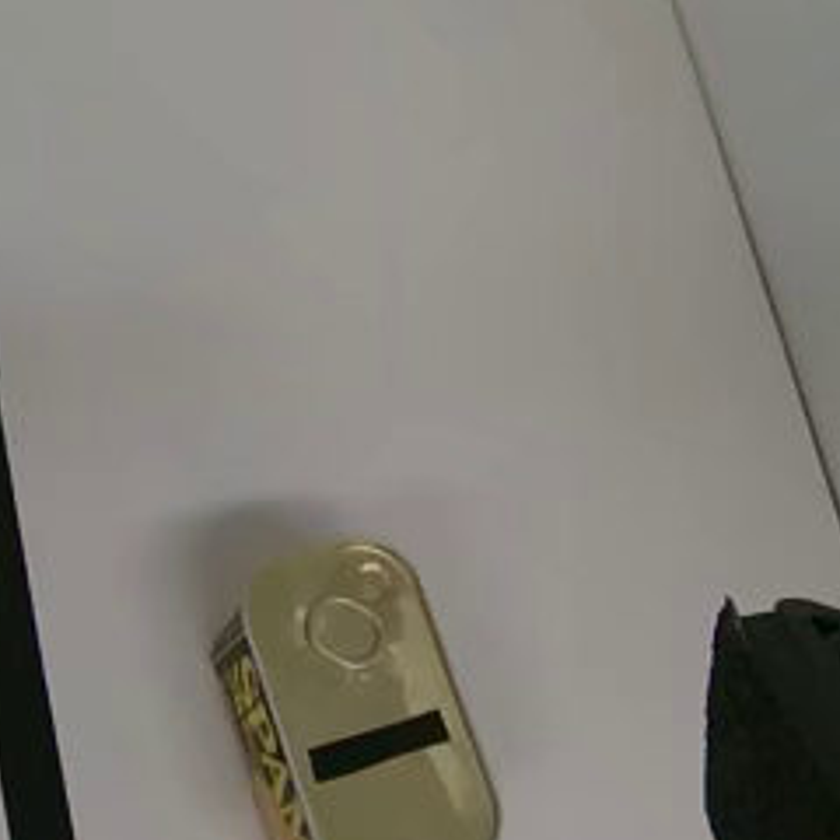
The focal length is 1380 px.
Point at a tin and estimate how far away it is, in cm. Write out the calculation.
Position in the image: (351, 726)
Endpoints: (246, 757), (456, 687)
Size in the image = sqrt((456 - 246)^2 + (757 - 687)^2) = 221 px
Physical size ≈ 6.4 cm
Distance from the camera = focal length * physical size / size in the image = 1380 * 6.4 / 221 = 40.0 cm
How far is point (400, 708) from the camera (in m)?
0.393
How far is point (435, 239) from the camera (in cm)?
50.4
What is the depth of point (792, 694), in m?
0.100
